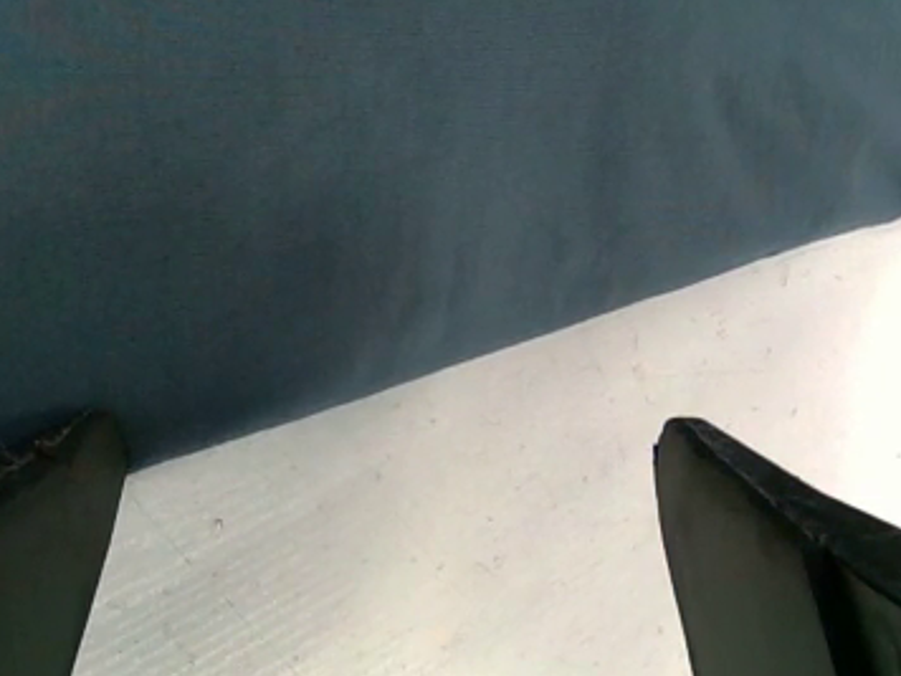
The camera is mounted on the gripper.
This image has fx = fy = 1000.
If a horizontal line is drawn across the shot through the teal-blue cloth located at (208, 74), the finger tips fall below it.
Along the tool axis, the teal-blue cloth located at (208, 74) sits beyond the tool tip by 3.9 cm.
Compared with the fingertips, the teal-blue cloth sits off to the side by 2.5 cm to the left.
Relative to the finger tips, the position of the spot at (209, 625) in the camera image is lower.
